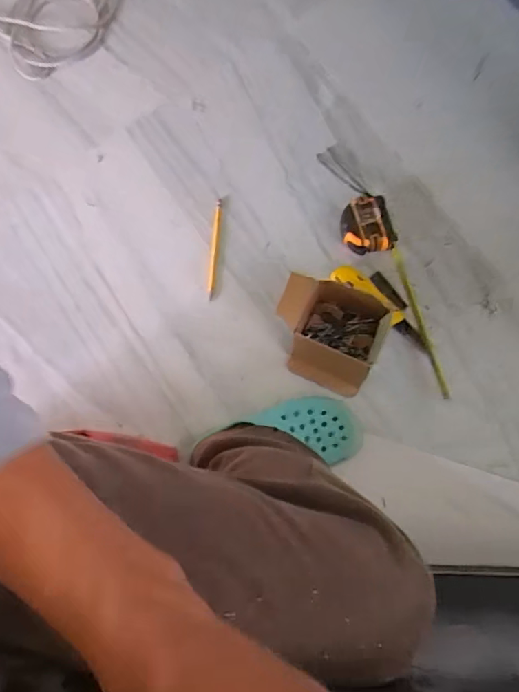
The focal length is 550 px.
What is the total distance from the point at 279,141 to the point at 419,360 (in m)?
0.472

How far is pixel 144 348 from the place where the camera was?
2.955ft

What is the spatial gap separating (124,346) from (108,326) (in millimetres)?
45

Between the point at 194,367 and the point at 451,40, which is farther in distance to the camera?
the point at 451,40

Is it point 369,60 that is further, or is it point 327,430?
point 369,60

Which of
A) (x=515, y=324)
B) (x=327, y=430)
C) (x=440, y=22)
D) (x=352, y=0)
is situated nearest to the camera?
(x=327, y=430)

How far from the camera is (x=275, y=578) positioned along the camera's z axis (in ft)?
1.107

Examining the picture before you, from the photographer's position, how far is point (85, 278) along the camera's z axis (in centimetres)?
92.7

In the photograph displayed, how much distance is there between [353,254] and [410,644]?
675 mm

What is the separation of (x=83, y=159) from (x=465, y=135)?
0.822 meters

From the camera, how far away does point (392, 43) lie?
3.792 feet

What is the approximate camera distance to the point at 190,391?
895 millimetres

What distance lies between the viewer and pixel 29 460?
23.5cm

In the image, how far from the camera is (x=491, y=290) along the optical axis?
0.916m

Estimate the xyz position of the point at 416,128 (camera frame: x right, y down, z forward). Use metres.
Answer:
(0.357, -0.493, 1.240)

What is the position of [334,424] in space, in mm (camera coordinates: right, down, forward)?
(110, 114, 801)

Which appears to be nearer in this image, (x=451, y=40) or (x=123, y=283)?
(x=123, y=283)

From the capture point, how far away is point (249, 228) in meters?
0.949

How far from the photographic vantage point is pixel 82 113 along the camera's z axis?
992 millimetres

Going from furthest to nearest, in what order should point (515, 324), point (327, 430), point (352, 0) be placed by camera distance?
point (352, 0) → point (515, 324) → point (327, 430)

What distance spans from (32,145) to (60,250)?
9.69 inches

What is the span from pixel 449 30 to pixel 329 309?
2.071 ft

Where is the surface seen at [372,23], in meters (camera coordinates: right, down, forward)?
(0.238, -0.677, 1.147)
